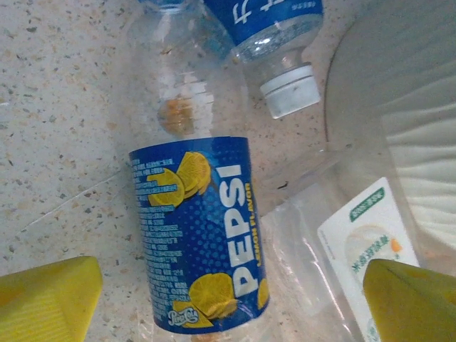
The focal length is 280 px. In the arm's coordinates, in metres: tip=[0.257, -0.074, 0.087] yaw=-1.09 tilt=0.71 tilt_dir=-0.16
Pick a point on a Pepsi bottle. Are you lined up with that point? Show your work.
Pepsi bottle: at (197, 235)
Going straight down, the gripper lands at: (211, 260)
Error right in the image ≈ -0.005 m
Error up in the image ≈ 0.010 m
Image right, in the arm's axes = (cos(yaw), sin(yaw)) = (cos(-1.09), sin(-1.09)) = (0.462, -0.887)
Image up, in the arm's axes = (-sin(yaw), cos(yaw)) = (0.887, 0.462)
Move = error right × image right + error up × image up = -0.005 × (0.462, -0.887) + 0.010 × (0.887, 0.462) = (0.007, 0.009) m
Target = tip + move = (0.257, -0.074) + (0.007, 0.009) = (0.264, -0.065) m
Length of the move = √(0.007² + 0.009²) = 0.011 m
Lined up (within 0.02 m)? 0.011 < 0.02, so yes
